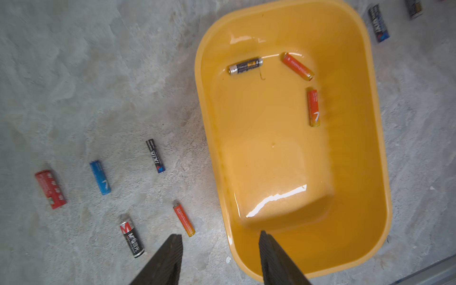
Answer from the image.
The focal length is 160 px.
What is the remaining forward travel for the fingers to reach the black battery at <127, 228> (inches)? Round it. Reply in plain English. The black battery at <127, 228> lies ahead of the gripper tips, along the gripper axis, by 3 in.
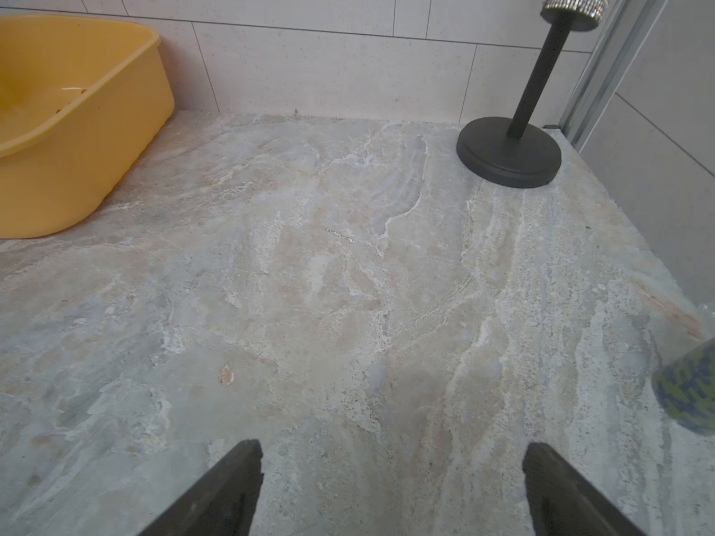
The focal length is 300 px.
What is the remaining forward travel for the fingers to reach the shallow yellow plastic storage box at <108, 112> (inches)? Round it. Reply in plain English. The shallow yellow plastic storage box at <108, 112> lies ahead of the gripper tips, along the gripper axis, by 9 in.
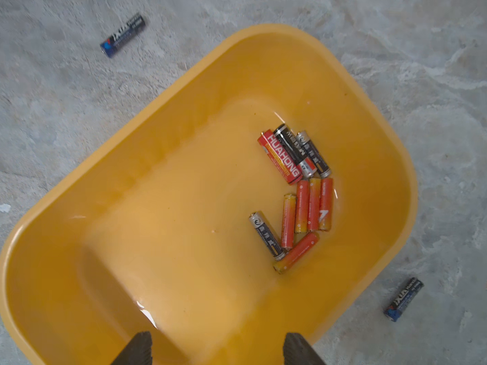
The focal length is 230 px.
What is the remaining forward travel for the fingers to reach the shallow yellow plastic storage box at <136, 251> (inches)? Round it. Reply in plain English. The shallow yellow plastic storage box at <136, 251> lies ahead of the gripper tips, along the gripper axis, by 4 in.
